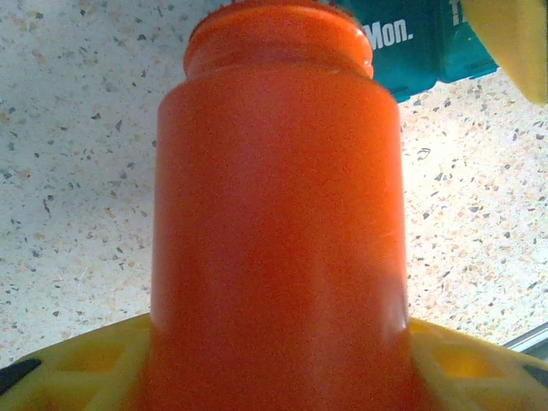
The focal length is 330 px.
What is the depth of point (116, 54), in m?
0.109
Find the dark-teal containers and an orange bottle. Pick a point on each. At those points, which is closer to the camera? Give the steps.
Dark-teal containers: pixel (411, 43), depth ≈ 9.8 cm
Orange bottle: pixel (278, 197), depth ≈ 5.5 cm
Comparison: 5.5 < 9.8
Closer: orange bottle
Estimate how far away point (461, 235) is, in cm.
15.2
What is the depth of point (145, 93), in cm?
11.4
